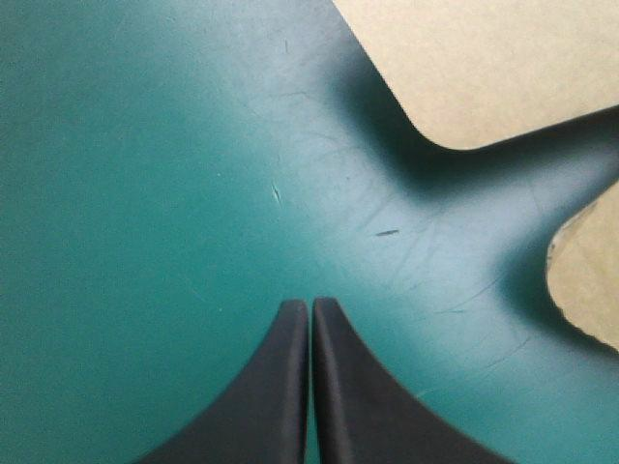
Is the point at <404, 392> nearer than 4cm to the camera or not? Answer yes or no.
no
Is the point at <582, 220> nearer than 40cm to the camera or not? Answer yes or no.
yes
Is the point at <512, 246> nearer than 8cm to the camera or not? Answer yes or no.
no
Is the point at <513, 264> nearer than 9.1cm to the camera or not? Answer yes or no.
no
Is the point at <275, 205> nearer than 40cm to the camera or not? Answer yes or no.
yes
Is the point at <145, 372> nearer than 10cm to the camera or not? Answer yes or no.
no
